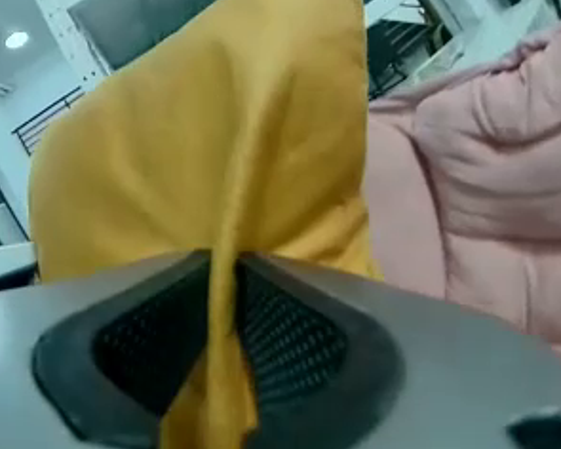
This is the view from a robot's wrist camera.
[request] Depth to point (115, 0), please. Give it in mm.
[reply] 490 millimeters
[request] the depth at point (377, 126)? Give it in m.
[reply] 0.477 meters
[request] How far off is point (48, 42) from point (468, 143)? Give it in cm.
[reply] 712.8 centimeters
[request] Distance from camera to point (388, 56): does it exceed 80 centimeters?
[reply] yes
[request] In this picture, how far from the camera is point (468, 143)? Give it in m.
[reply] 0.362 meters
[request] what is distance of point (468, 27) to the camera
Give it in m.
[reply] 1.425 meters
